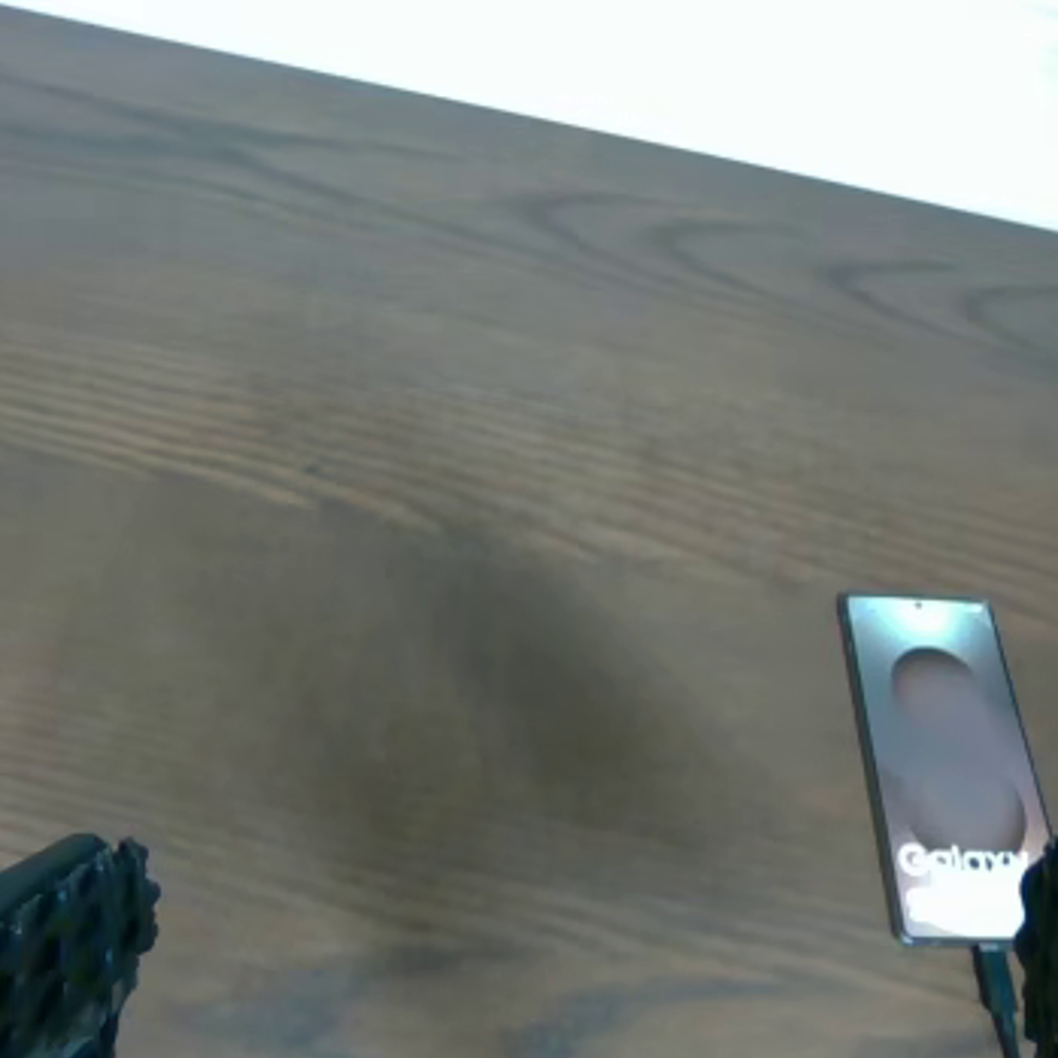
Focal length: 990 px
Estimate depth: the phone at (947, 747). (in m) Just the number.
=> 0.45
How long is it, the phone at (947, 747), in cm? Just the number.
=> 16
